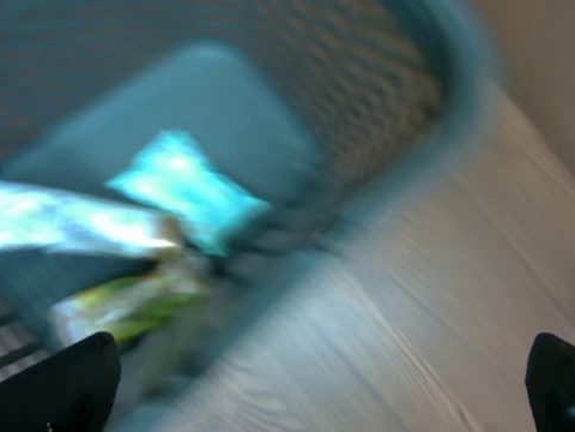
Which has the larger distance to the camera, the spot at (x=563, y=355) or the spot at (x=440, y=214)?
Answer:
The spot at (x=440, y=214).
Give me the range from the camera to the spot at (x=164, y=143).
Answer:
~456 mm.
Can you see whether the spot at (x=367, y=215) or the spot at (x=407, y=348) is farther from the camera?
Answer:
The spot at (x=407, y=348).
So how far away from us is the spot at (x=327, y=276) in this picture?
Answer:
~486 mm.
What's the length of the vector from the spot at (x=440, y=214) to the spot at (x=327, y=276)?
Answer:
~183 mm.
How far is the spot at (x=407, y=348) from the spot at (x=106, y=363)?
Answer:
~463 mm.
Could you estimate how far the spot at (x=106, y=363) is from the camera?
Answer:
~91 mm.
